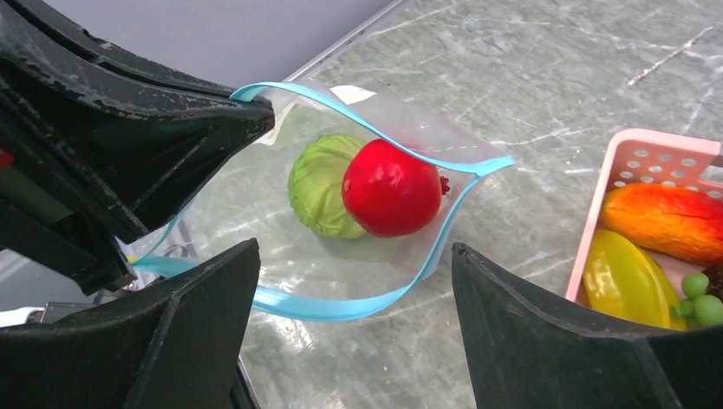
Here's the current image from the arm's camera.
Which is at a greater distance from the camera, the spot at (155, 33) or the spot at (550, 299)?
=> spot at (155, 33)
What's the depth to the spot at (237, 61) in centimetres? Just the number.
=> 50.4
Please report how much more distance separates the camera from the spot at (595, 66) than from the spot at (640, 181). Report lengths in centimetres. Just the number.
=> 9.1
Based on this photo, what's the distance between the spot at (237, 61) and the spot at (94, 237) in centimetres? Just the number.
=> 42.3
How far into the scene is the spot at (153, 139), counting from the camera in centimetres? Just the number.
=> 13.7
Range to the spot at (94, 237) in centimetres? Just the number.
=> 14.0
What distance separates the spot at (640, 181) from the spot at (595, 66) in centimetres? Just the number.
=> 16.0
